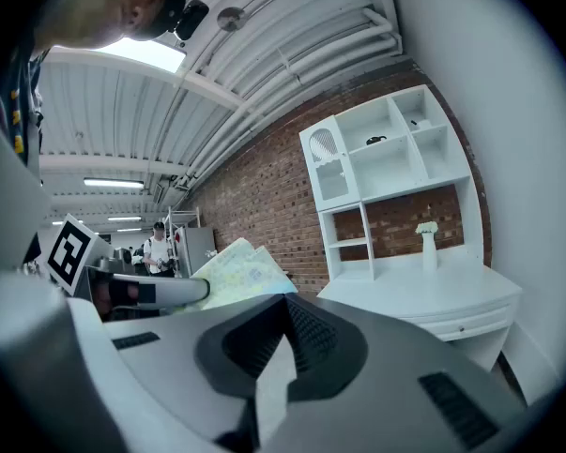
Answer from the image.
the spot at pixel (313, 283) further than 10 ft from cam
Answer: No.
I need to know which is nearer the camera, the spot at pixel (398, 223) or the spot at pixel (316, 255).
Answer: The spot at pixel (398, 223).
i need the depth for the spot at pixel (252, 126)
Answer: 5.1 ft.
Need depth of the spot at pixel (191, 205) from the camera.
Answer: 10.6 ft.
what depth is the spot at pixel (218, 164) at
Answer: 7.6 ft.
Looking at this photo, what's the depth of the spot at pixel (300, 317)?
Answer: 0.3 ft.
